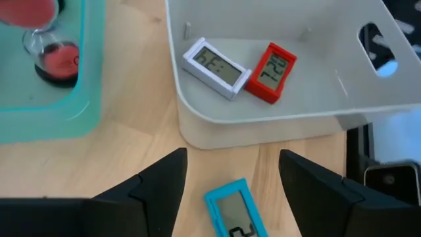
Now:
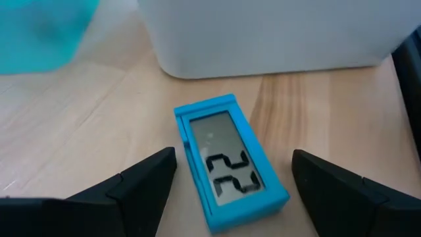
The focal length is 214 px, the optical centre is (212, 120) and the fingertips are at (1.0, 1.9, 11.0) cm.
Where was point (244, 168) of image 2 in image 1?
[251, 236]
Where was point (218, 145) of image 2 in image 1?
[235, 219]
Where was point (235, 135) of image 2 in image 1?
[245, 211]
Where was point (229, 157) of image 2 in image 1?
[243, 229]
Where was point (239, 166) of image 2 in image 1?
[249, 235]
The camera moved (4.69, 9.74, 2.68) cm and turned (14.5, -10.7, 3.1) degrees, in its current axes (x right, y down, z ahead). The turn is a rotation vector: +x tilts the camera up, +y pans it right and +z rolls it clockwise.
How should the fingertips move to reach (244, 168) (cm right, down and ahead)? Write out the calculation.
Same point in image 1: (251, 236)
Lens distortion: small
Corrected for the turn = (251, 236) rotated by (-14.5, 10.7, -3.1) degrees = (318, 327)
Parallax in y = 327 - 168 = 159 px
Pixels from centre = 327 - 120 = 207 px
Depth = (focal length * move down - pixels from centre * move ahead) / parallax = (214 * 9.74 - 207 * 2.68) / 159 = (2084.36 - 554.76) / 159 = 1529.6 / 159 = 9.6 cm
Right of the camera = (x - centre x) * depth / focal length = (244 - 212) * 9.6 / 214 = 1.4 cm
Down from the camera = (y - centre y) * depth / focal length = (168 - 120) * 9.6 / 214 = 2.2 cm
Offset = (right, down, depth) - fingertips = (1.4, 2.2, 9.6) - (1.0, 1.9, 11.0) = (0.4, 0.3, -1.4) cm
Between the fingers? yes
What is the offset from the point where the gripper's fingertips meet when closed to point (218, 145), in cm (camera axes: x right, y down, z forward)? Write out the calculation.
Same point in image 1: (235, 219)
Lens distortion: small
Corrected for the turn = (235, 219) rotated by (-14.5, 10.7, -3.1) degrees = (293, 299)
Parallax in y = 299 - 145 = 154 px
Pixels from centre = 299 - 120 = 179 px
Depth = (focal length * move down - pixels from centre * move ahead) / parallax = (214 * 9.74 - 179 * 2.68) / 154 = (2084.36 - 479.72) / 154 = 1604.64 / 154 = 10.4 cm
Right of the camera = (x - centre x) * depth / focal length = (218 - 212) * 10.4 / 214 = 0.3 cm
Down from the camera = (y - centre y) * depth / focal length = (145 - 120) * 10.4 / 214 = 1.2 cm
Offset = (right, down, depth) - fingertips = (0.3, 1.2, 10.4) - (1.0, 1.9, 11.0) = (-0.7, -0.7, -0.6) cm
Between the fingers? yes
